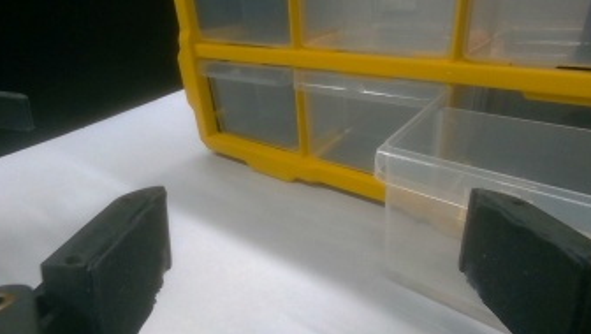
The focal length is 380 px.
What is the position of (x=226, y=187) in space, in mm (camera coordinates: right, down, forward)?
(-66, 19, 361)

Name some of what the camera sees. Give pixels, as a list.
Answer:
- drawer (525, 171)

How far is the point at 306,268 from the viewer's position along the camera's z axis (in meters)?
0.26

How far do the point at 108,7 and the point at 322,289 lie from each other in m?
0.51

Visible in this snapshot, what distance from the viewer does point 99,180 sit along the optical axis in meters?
0.39

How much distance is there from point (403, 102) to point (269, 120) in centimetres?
14.3

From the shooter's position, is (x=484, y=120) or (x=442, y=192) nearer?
(x=442, y=192)

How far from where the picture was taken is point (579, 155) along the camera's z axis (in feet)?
0.63

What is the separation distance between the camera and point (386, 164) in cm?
17.6

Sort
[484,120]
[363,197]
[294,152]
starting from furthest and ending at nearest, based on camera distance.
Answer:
[294,152]
[363,197]
[484,120]

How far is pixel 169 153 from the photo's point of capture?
0.43m

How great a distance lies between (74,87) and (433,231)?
53.5cm

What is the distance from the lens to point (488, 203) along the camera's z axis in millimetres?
91

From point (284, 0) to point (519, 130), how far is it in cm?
19.0

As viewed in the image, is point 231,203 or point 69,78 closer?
point 231,203

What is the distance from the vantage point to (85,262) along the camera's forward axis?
0.06 metres

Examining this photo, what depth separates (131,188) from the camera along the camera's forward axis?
1.212 feet

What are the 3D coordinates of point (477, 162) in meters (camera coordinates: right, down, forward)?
(0.106, -0.002, 0.227)
